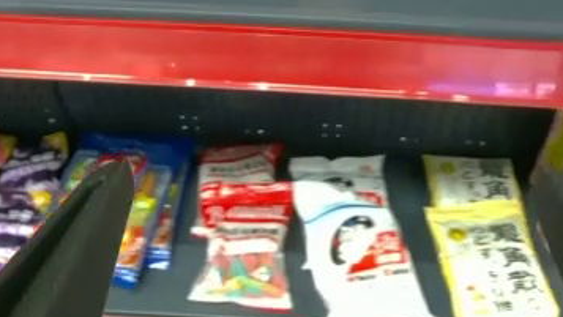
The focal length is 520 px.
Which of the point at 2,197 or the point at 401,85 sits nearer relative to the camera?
the point at 401,85

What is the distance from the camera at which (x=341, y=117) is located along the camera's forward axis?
67.2cm

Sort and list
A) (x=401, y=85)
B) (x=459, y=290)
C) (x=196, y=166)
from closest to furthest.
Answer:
(x=401, y=85) < (x=459, y=290) < (x=196, y=166)

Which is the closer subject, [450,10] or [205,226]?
[450,10]

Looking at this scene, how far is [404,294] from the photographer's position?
0.54 m

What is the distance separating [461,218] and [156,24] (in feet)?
1.47

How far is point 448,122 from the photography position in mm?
659

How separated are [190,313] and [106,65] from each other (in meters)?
0.33

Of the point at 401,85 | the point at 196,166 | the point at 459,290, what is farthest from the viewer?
the point at 196,166

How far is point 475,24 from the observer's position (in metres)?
0.28

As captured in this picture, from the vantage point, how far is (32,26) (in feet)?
1.00

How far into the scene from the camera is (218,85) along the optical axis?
0.31 meters

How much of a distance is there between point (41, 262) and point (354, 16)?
237 millimetres

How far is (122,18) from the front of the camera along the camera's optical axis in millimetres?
302

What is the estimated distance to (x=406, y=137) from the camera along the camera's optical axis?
0.69 metres

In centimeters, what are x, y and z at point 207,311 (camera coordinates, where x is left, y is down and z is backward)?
(8.1, 16.8, -55.5)

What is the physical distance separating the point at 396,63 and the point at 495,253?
376 mm

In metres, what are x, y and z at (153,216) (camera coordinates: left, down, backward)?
(0.153, 0.071, -0.619)

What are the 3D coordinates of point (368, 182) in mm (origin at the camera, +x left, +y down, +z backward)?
(-111, 31, -658)

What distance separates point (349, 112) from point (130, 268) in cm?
32.7

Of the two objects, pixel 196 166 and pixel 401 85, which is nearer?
pixel 401 85

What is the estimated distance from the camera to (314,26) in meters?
0.29

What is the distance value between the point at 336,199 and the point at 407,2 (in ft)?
1.02
